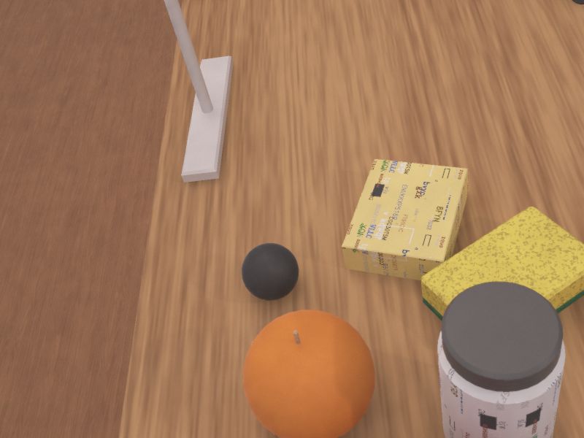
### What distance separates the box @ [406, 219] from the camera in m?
0.521 metres

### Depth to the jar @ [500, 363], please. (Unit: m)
0.346 metres

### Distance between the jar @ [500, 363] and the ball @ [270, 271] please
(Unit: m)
0.192 metres

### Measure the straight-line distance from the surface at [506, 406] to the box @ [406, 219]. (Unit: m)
0.190 metres

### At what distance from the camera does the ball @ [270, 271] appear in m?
0.500 metres

